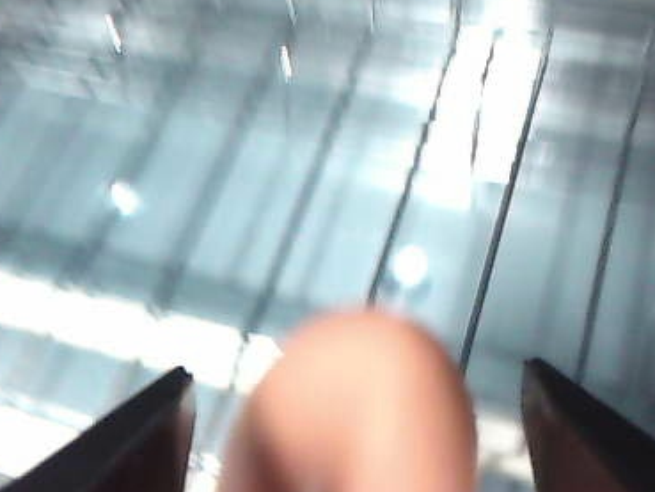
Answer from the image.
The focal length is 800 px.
Q: Break down the path from the hand to the egg located at (345,475) into its three gripper-frame parts.
A: 0.003 metres left, 0.005 metres down, 0.013 metres back.
